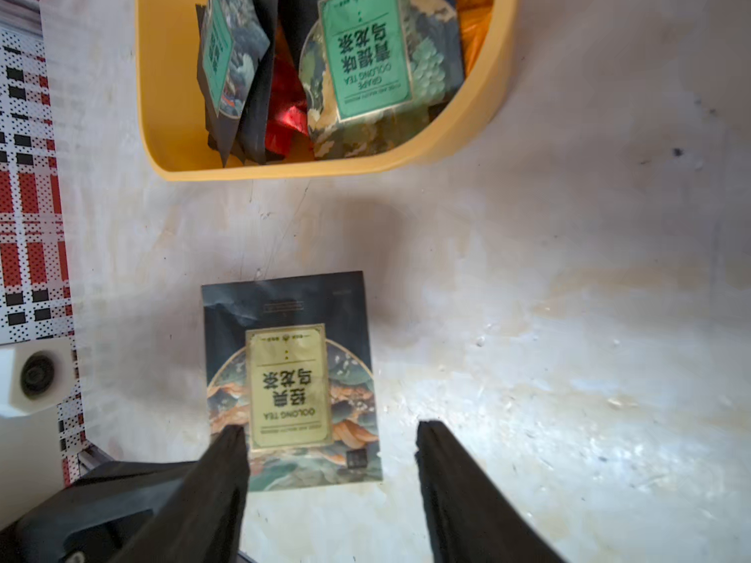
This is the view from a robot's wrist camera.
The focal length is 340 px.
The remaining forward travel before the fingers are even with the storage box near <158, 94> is 8 in.
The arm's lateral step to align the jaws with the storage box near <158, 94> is 5 in left.
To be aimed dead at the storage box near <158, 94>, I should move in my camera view up.
